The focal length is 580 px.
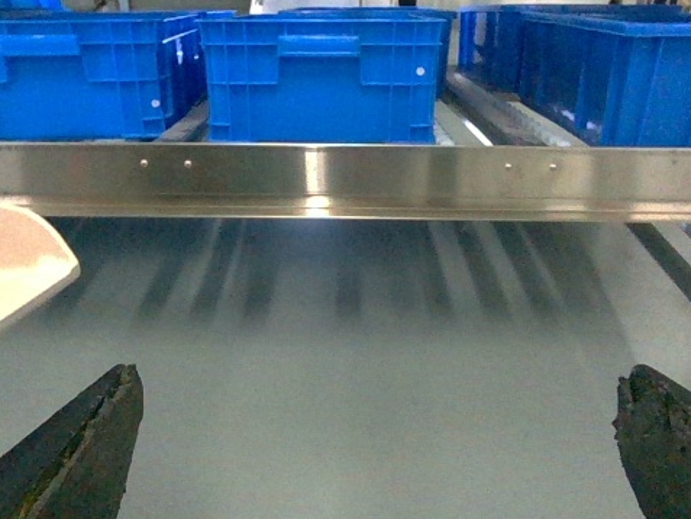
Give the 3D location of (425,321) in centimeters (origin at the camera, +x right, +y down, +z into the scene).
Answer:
(13.9, 10.9, 103.9)

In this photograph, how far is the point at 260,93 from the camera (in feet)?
2.518

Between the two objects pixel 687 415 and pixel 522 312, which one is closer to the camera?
pixel 687 415

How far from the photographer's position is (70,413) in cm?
8.1

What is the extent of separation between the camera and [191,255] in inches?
47.65

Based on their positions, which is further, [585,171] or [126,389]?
[585,171]

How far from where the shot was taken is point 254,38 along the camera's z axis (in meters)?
0.733

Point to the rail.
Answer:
(312, 179)

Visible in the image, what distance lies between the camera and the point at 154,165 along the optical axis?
2.404ft

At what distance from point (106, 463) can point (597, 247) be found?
4.317ft

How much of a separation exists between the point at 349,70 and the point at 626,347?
2.149 feet

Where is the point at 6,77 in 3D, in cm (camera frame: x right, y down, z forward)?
(-46.4, -24.9, 77.2)

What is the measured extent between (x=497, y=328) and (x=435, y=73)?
1.554 ft

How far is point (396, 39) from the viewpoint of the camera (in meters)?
0.740

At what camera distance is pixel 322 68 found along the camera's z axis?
75.4 centimetres

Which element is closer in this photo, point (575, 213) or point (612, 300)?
point (575, 213)

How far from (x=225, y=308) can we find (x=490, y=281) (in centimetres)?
51.1

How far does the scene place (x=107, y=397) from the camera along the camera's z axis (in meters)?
0.085
